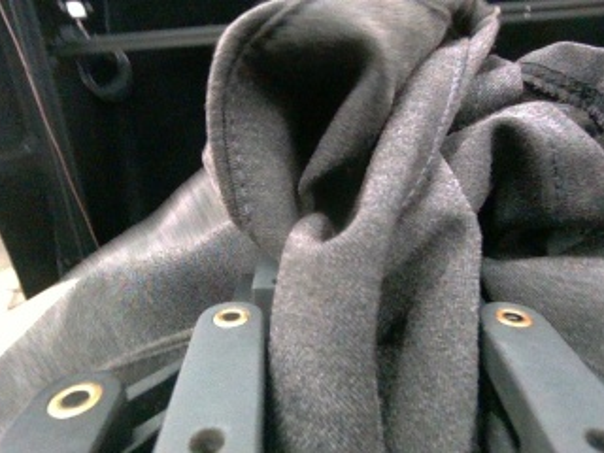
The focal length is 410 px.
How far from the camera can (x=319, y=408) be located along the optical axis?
6.2 centimetres

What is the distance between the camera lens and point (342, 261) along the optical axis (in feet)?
0.23

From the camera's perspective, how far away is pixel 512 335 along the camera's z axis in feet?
0.22

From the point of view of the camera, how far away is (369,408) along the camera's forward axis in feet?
0.21

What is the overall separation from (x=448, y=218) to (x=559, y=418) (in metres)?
0.04

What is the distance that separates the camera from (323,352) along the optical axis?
6.5 cm

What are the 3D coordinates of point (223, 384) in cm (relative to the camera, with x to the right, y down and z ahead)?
(-1.1, 2.3, 6.0)

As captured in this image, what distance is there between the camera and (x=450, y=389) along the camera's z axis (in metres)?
0.07

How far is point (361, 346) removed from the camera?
2.58 inches

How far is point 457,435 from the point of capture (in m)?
0.06

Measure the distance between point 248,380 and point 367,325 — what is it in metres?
0.02

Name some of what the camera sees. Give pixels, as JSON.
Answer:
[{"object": "garment", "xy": [382, 284]}]

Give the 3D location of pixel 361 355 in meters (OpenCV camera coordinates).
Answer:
(0.010, 0.021, 0.065)
